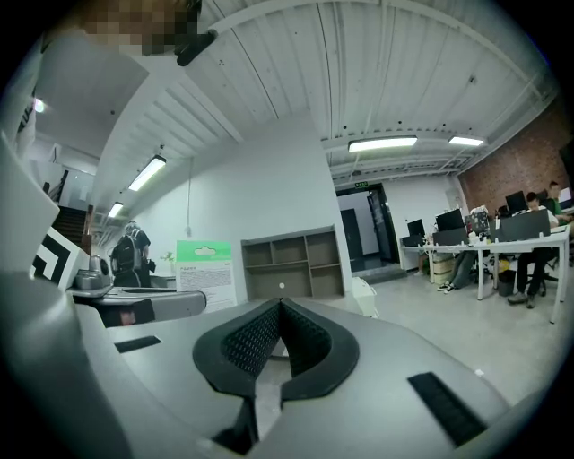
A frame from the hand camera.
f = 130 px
**Please determine whether the spot at (304, 152) is closer to the camera than the spot at (202, 226). Reply YES or NO.**
YES

**Which one is closer up, the spot at (178, 258) or the spot at (205, 165)?**
I'd say the spot at (178, 258).

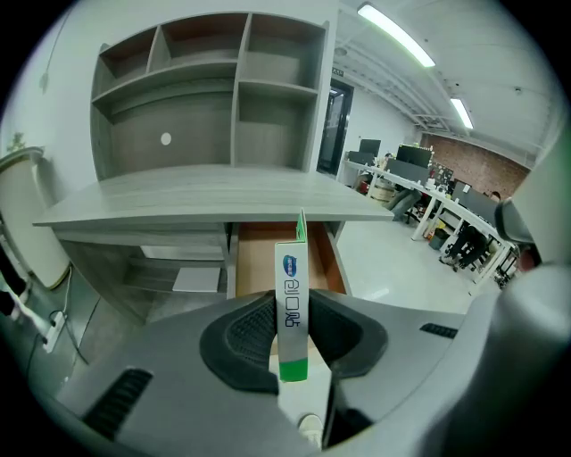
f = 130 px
**Please determine whether the spot at (337, 160) is closer to the camera than the spot at (376, 147). Reply YES or NO.**
NO

**Which one is closer up, the spot at (405, 280) or the spot at (343, 142)?**
I'd say the spot at (405, 280).

